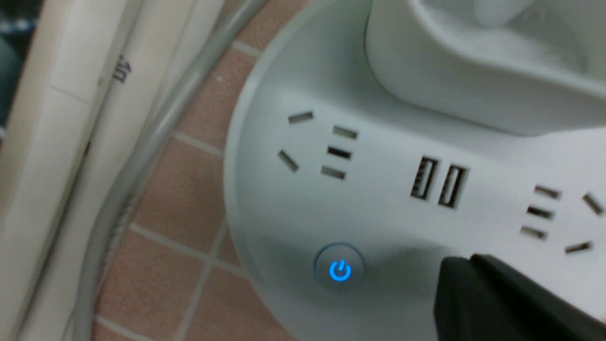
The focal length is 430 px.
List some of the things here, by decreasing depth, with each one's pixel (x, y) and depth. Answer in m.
- grey cable: [150, 143]; 0.158 m
- white plastic cable cover: [165, 37]; 0.156 m
- white plastic cable cover: [62, 89]; 0.136 m
- white round power strip: [346, 199]; 0.132 m

